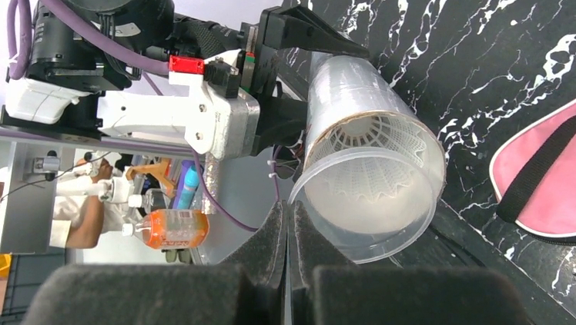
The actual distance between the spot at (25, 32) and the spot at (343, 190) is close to eleven inches.
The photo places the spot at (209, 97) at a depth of eight inches.
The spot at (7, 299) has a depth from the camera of seventy-nine inches.
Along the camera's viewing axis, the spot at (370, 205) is seven inches out.
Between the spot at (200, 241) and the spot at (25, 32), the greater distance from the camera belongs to the spot at (200, 241).
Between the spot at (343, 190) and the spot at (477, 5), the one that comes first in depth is the spot at (343, 190).
